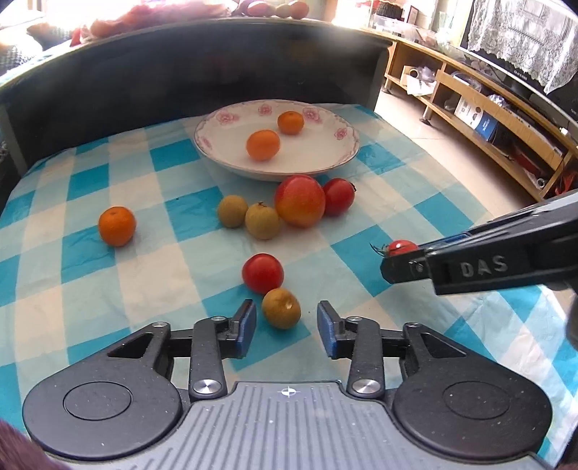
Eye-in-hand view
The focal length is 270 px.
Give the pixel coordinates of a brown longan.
(281, 308)

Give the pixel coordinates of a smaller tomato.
(339, 197)

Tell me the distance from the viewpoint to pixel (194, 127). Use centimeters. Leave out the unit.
33.0

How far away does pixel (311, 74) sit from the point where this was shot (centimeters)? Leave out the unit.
36.4

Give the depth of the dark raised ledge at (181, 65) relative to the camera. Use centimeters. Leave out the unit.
27.8

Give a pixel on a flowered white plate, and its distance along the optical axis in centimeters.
(217, 119), 30.0 cm

